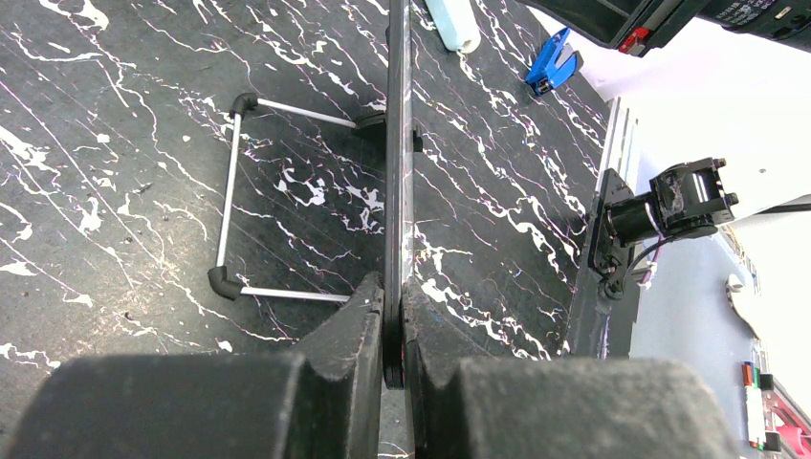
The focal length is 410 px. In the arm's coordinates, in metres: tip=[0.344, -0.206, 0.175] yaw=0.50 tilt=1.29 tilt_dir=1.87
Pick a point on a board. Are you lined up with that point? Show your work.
Board: pixel (397, 144)
Spot straight below the gripper: (253, 329)
Gap right in the picture ≈ -0.013 m (as if seen from straight overhead; perspective puts the point's pixel right of the landing spot)
Gap up in the picture ≈ 0.041 m
Picture right, in the arm's axes = (cos(yaw), sin(yaw)) = (cos(0.50), sin(0.50)) = (0.878, 0.479)
Picture up, in the arm's axes = (-sin(yaw), cos(yaw)) = (-0.479, 0.878)
Move = gap right × picture right + gap up × picture up = -0.013 × (0.878, 0.479) + 0.041 × (-0.479, 0.878) = (-0.031, 0.030) m
Goal = tip + move = (0.344, -0.206) + (-0.031, 0.030) = (0.313, -0.176) m
Distance to move = √((-0.031)² + 0.030²) = 0.043 m
Lined up (within 0.02 m)? 0.043 ≥ 0.02, so no
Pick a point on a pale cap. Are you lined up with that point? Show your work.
Pale cap: pixel (453, 25)
Spot straight below the gripper: (253, 329)
Gap right in the picture ≈ 0.180 m
Gap up in the picture ≈ 0.356 m
Picture right, in the arm's axes = (cos(yaw), sin(yaw)) = (cos(0.50), sin(0.50)) = (0.878, 0.479)
Picture up, in the arm's axes = (-sin(yaw), cos(yaw)) = (-0.479, 0.878)
Move = gap right × picture right + gap up × picture up = 0.180 × (0.878, 0.479) + 0.356 × (-0.479, 0.878) = (-0.012, 0.399) m
Goal = tip + move = (0.344, -0.206) + (-0.012, 0.399) = (0.332, 0.193) m
Distance to move = √((-0.012)² + 0.399²) = 0.399 m
Lined up (within 0.02 m)? 0.399 ≥ 0.02, so no
